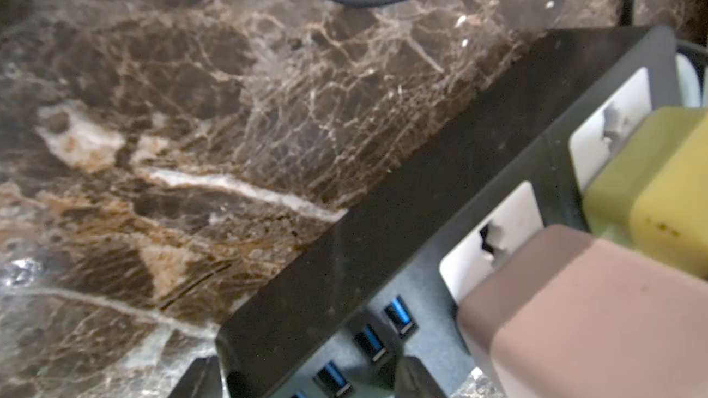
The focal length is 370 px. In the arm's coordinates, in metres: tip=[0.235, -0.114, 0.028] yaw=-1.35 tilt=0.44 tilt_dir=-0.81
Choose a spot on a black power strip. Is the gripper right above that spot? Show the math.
Black power strip: pixel (357, 304)
Spot straight below the gripper: (303, 375)
Gap right in the image ≈ 0.011 m
Gap up in the image ≈ 0.021 m
Image right, in the arm's axes = (cos(yaw), sin(yaw)) = (cos(-1.35), sin(-1.35)) = (0.219, -0.976)
Image up, in the arm's axes = (-sin(yaw), cos(yaw)) = (0.976, 0.219)
Move = gap right × image right + gap up × image up = 0.011 × (0.219, -0.976) + 0.021 × (0.976, 0.219) = (0.023, -0.006) m
Target = tip + move = (0.235, -0.114) + (0.023, -0.006) = (0.258, -0.120) m
Length of the move = √(0.023² + (-0.006)²) = 0.024 m
Lined up (within 0.02 m)? 0.024 ≥ 0.02, so no
